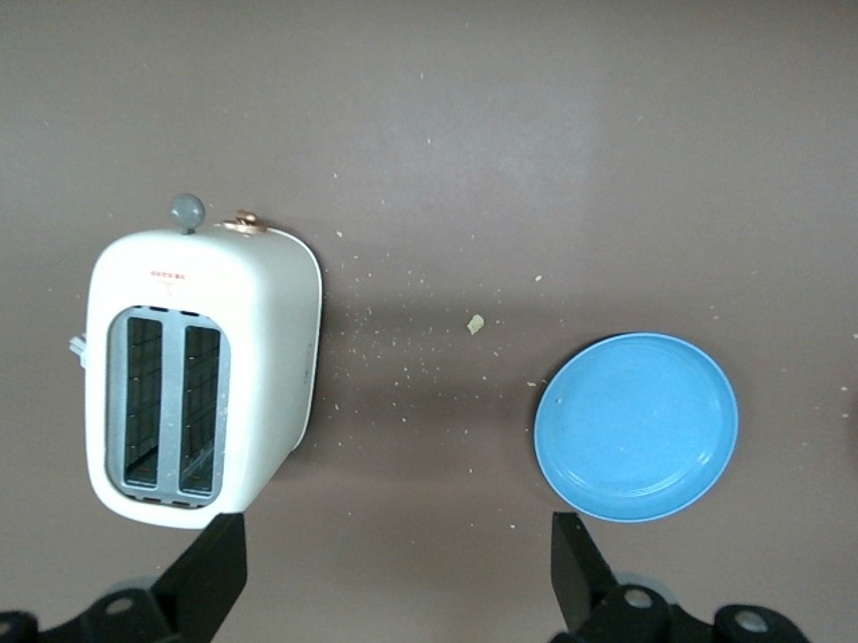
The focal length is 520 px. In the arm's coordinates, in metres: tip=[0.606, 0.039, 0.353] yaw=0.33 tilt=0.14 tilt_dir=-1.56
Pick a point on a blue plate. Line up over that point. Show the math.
Blue plate: pixel (636, 429)
Going straight down, the gripper lands at: (438, 311)
Error right in the image ≈ 0.198 m
Error up in the image ≈ -0.122 m
Image right, in the arm's axes = (cos(yaw), sin(yaw)) = (cos(0.33), sin(0.33)) = (0.946, 0.324)
Image up, in the arm's axes = (-sin(yaw), cos(yaw)) = (-0.324, 0.946)
Move = error right × image right + error up × image up = 0.198 × (0.946, 0.324) + (-0.122) × (-0.324, 0.946) = (0.227, -0.051) m
Target = tip + move = (0.606, 0.039) + (0.227, -0.051) = (0.833, -0.012) m
Distance to move = √(0.227² + (-0.051)²) = 0.233 m
Lined up before moving (within 0.02 m)? 0.233 ≥ 0.02, so no
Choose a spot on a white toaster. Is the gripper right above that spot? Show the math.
White toaster: pixel (197, 351)
Going straight down, the gripper lands at: (438, 311)
Error right in the image ≈ -0.169 m
Error up in the image ≈ 0.001 m
Image right, in the arm's axes = (cos(yaw), sin(yaw)) = (cos(0.33), sin(0.33)) = (0.946, 0.324)
Image up, in the arm's axes = (-sin(yaw), cos(yaw)) = (-0.324, 0.946)
Move = error right × image right + error up × image up = -0.169 × (0.946, 0.324) + 0.001 × (-0.324, 0.946) = (-0.160, -0.054) m
Target = tip + move = (0.606, 0.039) + (-0.160, -0.054) = (0.446, -0.015) m
Distance to move = √((-0.160)² + (-0.054)²) = 0.169 m
Lined up (within 0.02 m)? 0.169 ≥ 0.02, so no
